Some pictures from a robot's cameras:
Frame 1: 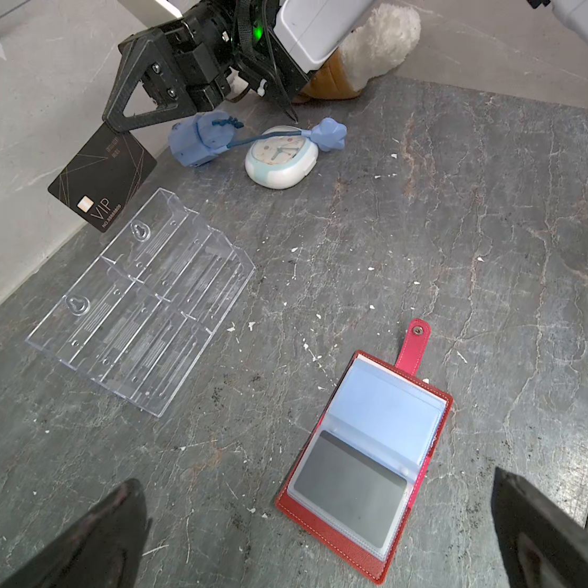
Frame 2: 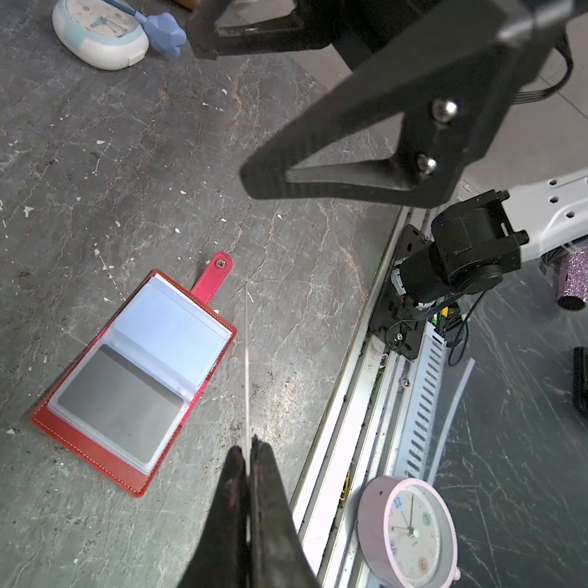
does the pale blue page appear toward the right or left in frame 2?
left
